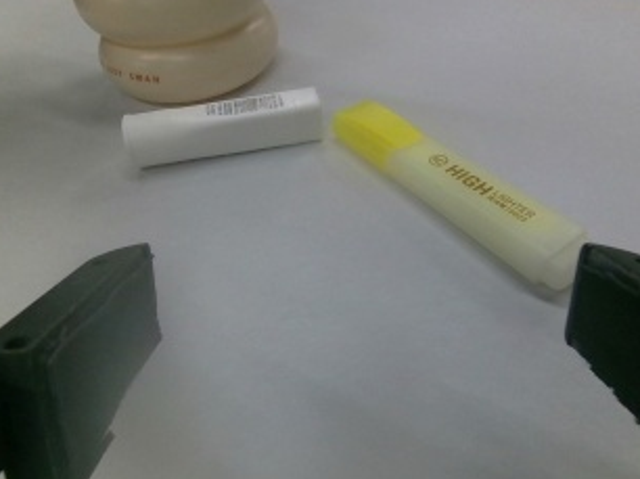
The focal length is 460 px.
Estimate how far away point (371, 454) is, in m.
0.12
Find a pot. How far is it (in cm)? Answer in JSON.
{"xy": [180, 38], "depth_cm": 22.0}
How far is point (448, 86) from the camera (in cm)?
24.1
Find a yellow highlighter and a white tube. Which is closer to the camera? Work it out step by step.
Yellow highlighter: at (456, 191), depth ≈ 16.5 cm
White tube: at (222, 126), depth ≈ 19.9 cm
Compare the depths: 16.5 < 19.9
Answer: yellow highlighter
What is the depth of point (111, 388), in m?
0.08
